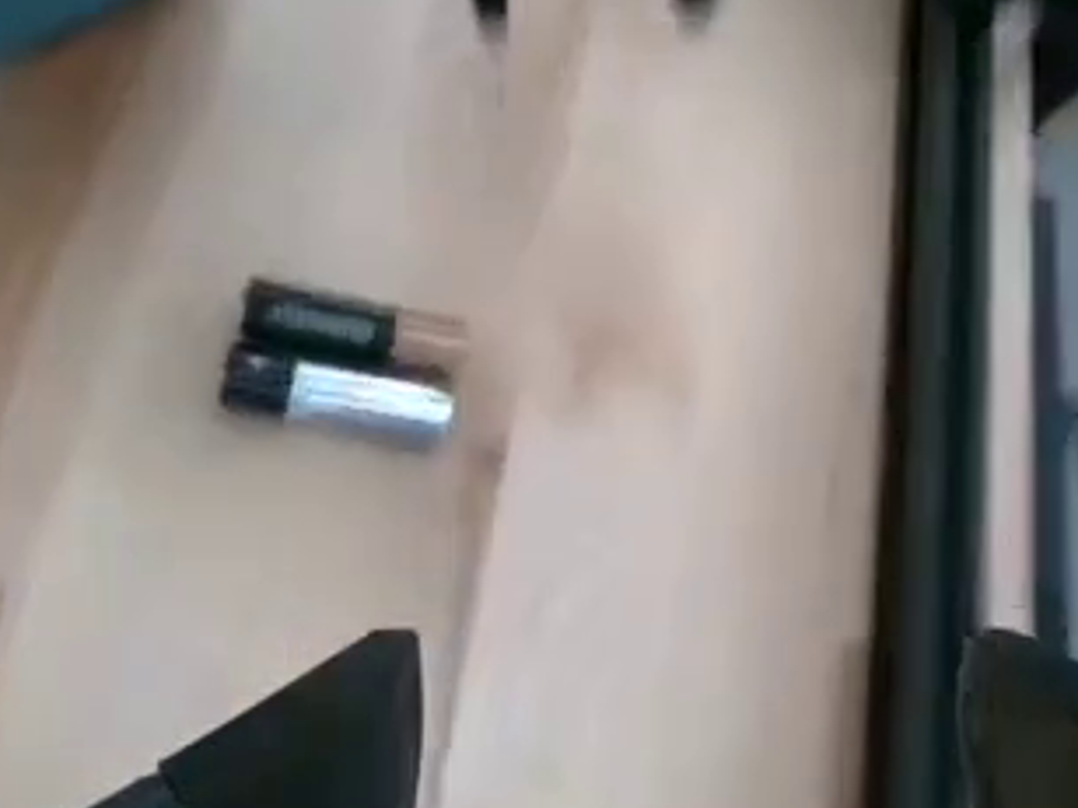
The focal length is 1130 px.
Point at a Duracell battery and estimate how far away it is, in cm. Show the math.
Pixel: (309, 323)
Edges: (241, 309), (464, 354)
Apparent size = √((464 − 241)² + (354 − 309)²) = 227 px
Real size ≈ 4.9 cm
Depth = focal length × real size ÷ apparent size = 1130 × 4.9 ÷ 227 = 24.4 cm
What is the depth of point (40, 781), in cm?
21.1
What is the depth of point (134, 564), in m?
0.229
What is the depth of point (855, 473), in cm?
28.7
